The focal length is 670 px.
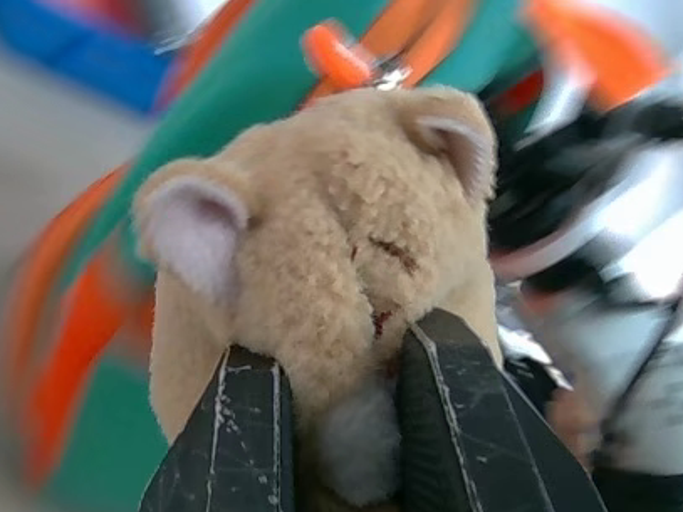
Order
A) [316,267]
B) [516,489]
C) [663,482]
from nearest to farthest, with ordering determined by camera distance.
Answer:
[516,489], [316,267], [663,482]

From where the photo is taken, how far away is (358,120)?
0.099m

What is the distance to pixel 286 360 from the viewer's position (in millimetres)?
79

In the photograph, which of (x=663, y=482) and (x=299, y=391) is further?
(x=663, y=482)

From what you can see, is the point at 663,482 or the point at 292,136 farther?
the point at 663,482

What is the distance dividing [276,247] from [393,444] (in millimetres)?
28

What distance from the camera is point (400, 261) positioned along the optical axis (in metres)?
0.087

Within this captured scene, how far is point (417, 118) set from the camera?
98 mm

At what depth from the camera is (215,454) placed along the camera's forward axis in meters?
0.065

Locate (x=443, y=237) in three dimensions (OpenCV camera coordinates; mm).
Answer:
(14, -2, 91)

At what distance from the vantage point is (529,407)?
0.071 m

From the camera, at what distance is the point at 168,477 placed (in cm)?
6.3

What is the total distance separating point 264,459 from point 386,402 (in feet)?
0.073

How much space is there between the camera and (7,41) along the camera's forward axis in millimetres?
505

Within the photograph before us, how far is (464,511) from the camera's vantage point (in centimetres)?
6.1

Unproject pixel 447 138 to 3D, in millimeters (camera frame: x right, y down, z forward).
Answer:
(15, -17, 98)

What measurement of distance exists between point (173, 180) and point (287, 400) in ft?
0.102

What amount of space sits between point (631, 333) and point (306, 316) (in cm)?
26.4

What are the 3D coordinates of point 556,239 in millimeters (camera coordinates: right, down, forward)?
(82, -6, 266)

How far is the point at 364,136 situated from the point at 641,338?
0.837 feet

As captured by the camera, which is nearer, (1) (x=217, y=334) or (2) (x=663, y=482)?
(1) (x=217, y=334)

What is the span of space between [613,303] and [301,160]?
0.807 feet

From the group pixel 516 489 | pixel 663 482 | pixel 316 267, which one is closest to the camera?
pixel 516 489
